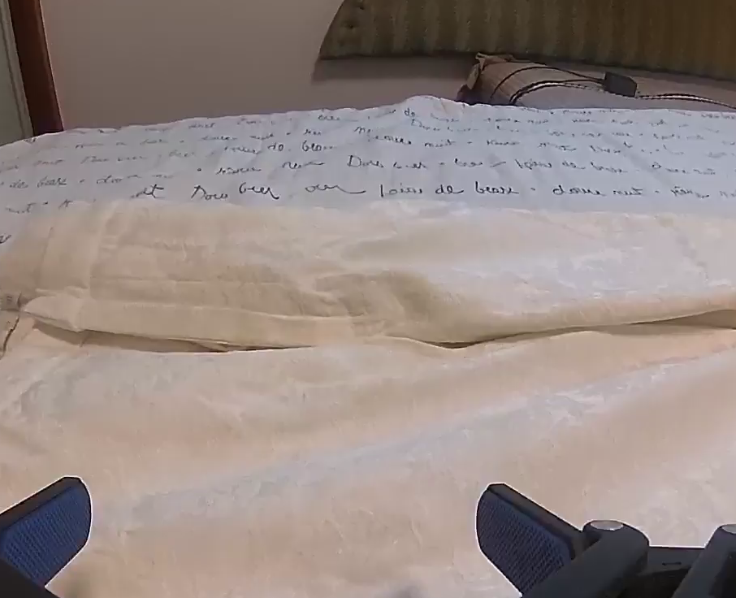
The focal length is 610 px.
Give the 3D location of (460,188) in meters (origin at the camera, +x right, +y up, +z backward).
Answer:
(0.083, 0.098, -0.535)

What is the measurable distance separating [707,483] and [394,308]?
0.589 ft

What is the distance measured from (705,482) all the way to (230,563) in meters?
0.204

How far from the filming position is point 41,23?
1379 millimetres

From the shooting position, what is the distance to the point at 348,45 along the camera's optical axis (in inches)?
57.49

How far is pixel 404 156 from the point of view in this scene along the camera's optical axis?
611 millimetres

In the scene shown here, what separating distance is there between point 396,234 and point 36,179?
17.47 inches

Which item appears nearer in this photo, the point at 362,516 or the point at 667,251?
the point at 362,516

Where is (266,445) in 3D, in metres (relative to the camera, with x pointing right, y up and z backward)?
(-0.042, -0.062, -0.250)

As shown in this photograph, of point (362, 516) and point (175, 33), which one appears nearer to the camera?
point (362, 516)

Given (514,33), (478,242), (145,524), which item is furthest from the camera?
(514,33)

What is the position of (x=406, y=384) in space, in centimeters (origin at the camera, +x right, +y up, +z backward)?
(1.8, -3.9, -27.7)

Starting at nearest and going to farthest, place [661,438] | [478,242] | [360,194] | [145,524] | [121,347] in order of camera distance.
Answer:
[145,524] < [661,438] < [121,347] < [478,242] < [360,194]

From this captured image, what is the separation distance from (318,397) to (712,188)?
496 millimetres

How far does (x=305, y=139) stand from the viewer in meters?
0.665

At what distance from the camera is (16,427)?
0.841 feet

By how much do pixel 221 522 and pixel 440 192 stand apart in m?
0.376

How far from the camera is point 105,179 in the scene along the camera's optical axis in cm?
57.0

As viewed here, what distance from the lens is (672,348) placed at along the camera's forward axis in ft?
1.019

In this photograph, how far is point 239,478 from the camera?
23.7cm

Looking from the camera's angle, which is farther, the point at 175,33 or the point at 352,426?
the point at 175,33

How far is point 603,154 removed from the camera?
634 millimetres

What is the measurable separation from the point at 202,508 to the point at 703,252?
384mm
